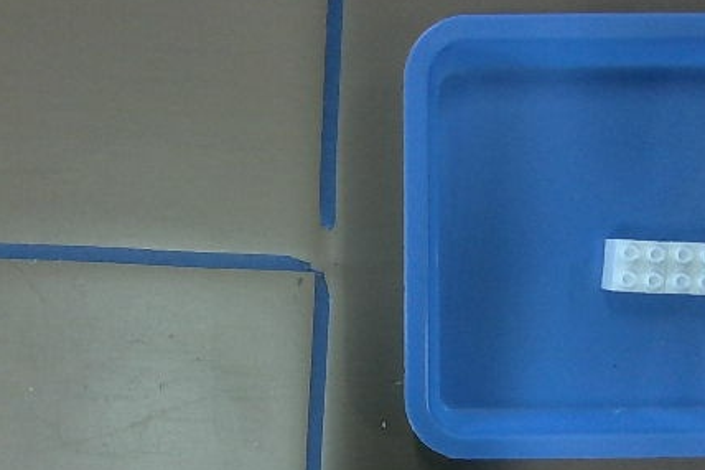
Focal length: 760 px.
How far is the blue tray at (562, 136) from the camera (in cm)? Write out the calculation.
Actual span ≈ 26.3 cm
Edges: (629, 15), (629, 455)
Span in the image = 455 - 15 = 440 px
Distance = focal length * actual span / span in the image = 760 * 26.3 / 440 = 45.4 cm
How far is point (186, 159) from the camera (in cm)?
48.7
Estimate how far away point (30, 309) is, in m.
0.494
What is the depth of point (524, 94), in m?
0.482
